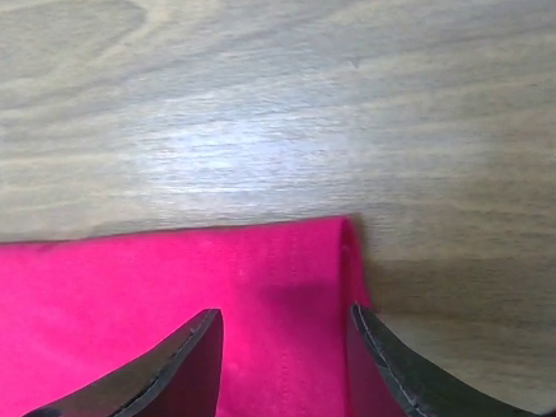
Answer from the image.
Along the camera's viewing axis, the point at (126, 103) is 18 cm out.
The range from the camera to the point at (487, 211) is 14 cm.
The point at (33, 149) is at a depth of 21 cm.
In this image, the depth of the point at (318, 270) is roughly 15 cm.
The vector from the point at (33, 149) to the point at (126, 103) has a length of 5 cm.
Looking through the camera, the point at (499, 183) is about 14 cm away.
